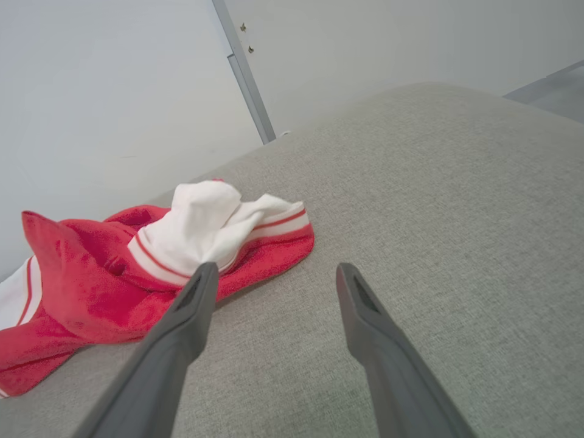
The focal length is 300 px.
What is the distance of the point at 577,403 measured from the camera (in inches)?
5.17

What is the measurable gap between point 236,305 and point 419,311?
119mm

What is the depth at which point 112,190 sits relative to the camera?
1.834 feet

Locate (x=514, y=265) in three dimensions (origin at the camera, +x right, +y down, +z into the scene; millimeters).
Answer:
(130, 27, 183)

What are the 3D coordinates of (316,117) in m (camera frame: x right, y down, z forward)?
(0.052, -0.219, 0.659)

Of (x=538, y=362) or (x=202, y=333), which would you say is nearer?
(x=202, y=333)

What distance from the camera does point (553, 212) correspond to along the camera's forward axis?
20.1cm

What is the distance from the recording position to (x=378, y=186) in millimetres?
266

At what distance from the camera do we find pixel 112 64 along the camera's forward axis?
46.3 cm

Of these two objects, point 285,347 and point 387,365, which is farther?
point 285,347

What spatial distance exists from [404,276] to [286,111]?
51.6 centimetres

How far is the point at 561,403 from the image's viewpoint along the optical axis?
0.437ft

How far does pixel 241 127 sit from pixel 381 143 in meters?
0.34

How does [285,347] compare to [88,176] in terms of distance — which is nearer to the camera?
[285,347]

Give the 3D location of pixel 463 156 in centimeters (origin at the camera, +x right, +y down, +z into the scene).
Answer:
(14.6, -5.4, 26.6)

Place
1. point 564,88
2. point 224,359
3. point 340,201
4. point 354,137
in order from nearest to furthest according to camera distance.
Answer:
point 224,359 → point 340,201 → point 354,137 → point 564,88

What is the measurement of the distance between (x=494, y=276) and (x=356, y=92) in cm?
57.1

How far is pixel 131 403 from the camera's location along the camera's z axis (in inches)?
2.28

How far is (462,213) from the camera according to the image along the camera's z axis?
0.22 metres

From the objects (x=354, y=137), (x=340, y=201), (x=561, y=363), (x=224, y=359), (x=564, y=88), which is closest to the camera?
(x=561, y=363)

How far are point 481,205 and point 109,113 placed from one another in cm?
55.3

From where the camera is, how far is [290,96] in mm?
620

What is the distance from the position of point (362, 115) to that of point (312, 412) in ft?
1.09
